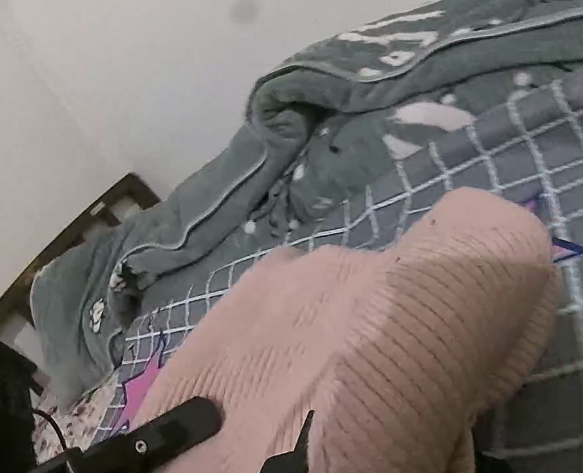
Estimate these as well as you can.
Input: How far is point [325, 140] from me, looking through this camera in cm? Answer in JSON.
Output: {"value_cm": 45}
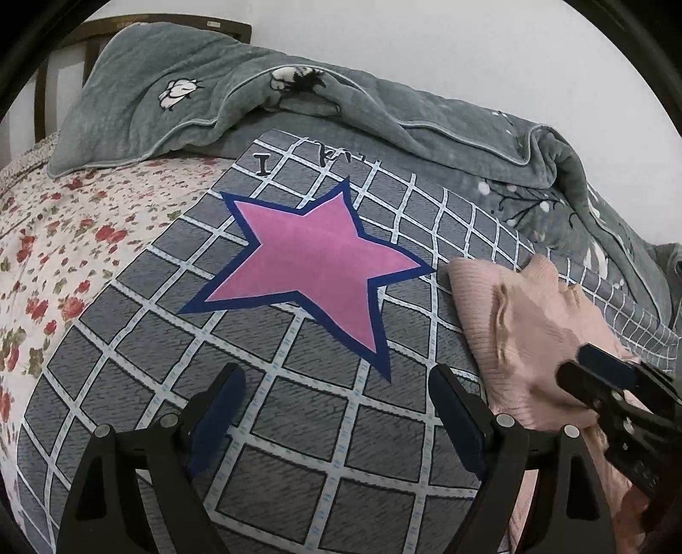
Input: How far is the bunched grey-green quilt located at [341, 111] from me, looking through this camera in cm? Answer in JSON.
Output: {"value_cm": 27}
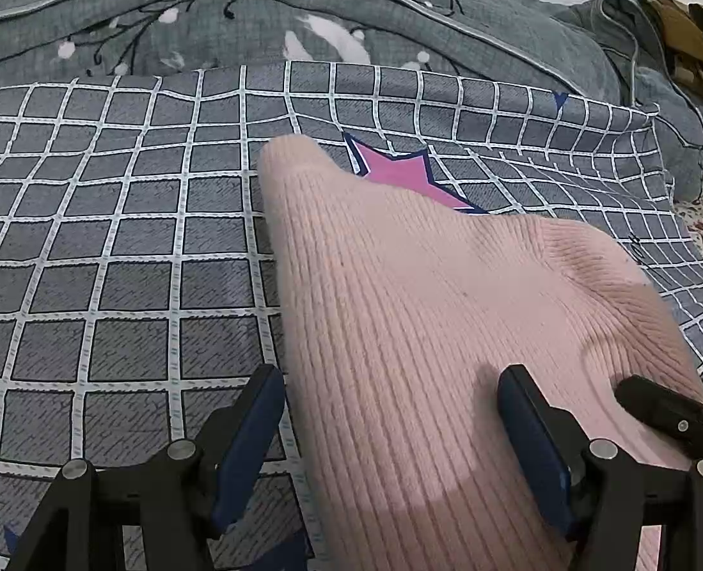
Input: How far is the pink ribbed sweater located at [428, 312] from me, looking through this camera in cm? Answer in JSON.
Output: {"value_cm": 13}
